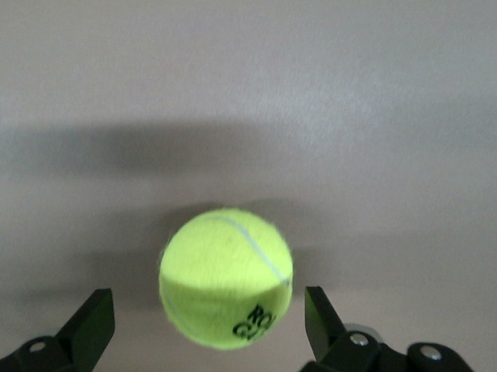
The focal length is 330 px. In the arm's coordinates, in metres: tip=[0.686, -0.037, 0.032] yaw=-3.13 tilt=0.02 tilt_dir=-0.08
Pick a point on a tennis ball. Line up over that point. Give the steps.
Tennis ball: pixel (226, 276)
Going straight down, the gripper lands at: (209, 295)
Gap right in the picture ≈ 0.009 m
Gap up in the picture ≈ 0.017 m
Picture right, in the arm's axes = (cos(yaw), sin(yaw)) = (cos(-3.13), sin(-3.13)) = (-1.000, -0.012)
Picture up, in the arm's axes = (-sin(yaw), cos(yaw)) = (0.012, -1.000)
Move = gap right * picture right + gap up * picture up = 0.009 * (-1.000, -0.012) + 0.017 * (0.012, -1.000) = (-0.009, -0.017) m
New position = tip + move = (0.686, -0.037) + (-0.009, -0.017) = (0.677, -0.054) m
Distance to move = sqrt((-0.009)^2 + (-0.017)^2) = 0.019 m
Lined up to begin with (within 0.02 m)? 0.019 < 0.02, so yes
